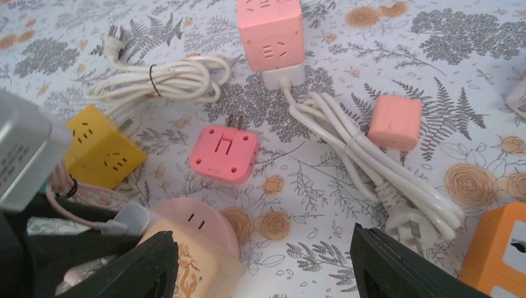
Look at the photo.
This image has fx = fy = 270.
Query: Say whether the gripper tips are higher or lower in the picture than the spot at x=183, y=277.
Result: higher
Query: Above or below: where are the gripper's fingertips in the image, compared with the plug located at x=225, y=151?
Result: below
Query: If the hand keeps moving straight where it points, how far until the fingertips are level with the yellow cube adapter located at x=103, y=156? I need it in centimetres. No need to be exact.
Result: 16 cm
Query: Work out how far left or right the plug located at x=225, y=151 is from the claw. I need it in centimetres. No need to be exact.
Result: left 5 cm
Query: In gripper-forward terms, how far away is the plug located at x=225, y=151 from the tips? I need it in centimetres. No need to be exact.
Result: 17 cm
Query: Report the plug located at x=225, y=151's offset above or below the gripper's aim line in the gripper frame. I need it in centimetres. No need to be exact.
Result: down 5 cm
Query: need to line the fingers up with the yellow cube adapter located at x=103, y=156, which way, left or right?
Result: left
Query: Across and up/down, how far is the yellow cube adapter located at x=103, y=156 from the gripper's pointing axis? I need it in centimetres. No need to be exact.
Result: left 16 cm, down 4 cm
